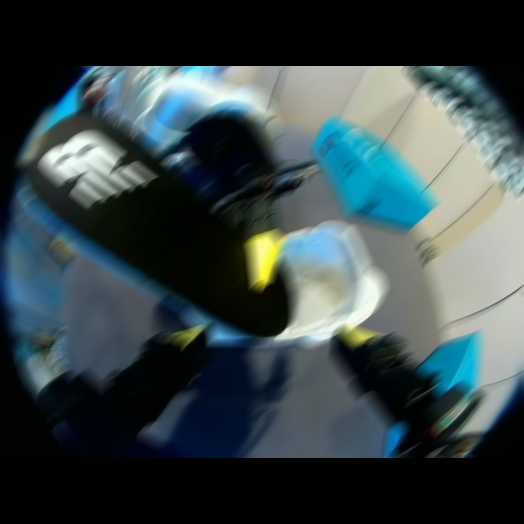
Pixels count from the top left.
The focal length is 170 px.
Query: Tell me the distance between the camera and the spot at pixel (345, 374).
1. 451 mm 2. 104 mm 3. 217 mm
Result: 3
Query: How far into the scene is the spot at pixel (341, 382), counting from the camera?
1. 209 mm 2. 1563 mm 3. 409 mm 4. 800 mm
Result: 1
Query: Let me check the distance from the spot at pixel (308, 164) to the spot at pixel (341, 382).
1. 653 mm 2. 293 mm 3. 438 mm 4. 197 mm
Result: 2
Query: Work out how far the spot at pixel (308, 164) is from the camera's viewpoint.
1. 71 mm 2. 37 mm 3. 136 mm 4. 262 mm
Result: 3
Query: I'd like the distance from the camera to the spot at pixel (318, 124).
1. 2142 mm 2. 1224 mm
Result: 2
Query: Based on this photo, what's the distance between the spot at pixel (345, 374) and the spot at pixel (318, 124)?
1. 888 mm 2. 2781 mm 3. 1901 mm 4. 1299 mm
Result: 3
